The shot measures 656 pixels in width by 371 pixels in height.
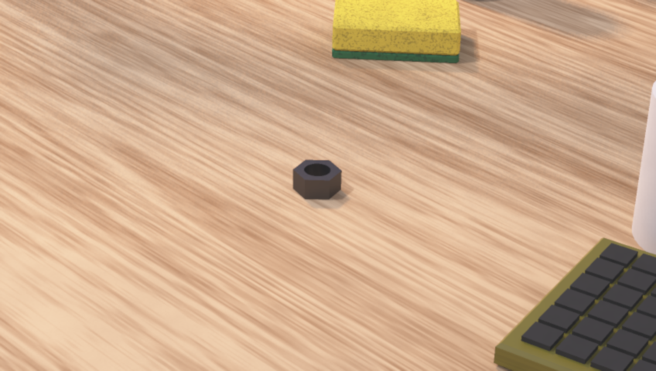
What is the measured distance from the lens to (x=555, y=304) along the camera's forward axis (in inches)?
30.88

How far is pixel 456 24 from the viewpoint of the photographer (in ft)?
3.545

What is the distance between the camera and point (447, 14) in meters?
1.097

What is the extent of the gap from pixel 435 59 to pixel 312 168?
20.2 centimetres

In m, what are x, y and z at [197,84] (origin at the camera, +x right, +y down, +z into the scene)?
(-0.090, -0.070, 1.042)

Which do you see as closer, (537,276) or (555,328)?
(555,328)

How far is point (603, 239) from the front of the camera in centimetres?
84.6

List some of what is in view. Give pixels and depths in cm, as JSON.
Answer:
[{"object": "nut", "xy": [317, 179], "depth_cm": 89.9}]

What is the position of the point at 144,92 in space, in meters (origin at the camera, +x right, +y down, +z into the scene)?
(-0.126, -0.064, 1.029)

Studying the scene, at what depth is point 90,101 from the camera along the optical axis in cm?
101.4

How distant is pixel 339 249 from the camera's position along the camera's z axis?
2.809ft

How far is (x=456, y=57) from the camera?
42.56 inches

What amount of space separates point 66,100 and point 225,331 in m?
0.297

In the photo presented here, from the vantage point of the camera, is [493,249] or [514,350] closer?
[514,350]

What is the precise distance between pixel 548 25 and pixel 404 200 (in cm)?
30.3

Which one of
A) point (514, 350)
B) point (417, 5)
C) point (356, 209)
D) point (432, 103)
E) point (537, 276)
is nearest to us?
point (514, 350)

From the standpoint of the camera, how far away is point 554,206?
2.971 ft

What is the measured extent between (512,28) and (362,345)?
43.8 cm
